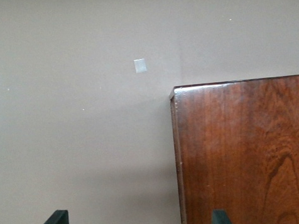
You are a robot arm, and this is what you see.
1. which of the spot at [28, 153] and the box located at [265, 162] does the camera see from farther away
the spot at [28, 153]
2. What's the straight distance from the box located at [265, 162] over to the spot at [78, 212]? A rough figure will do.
44 centimeters
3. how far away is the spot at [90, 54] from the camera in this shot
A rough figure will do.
57 centimeters
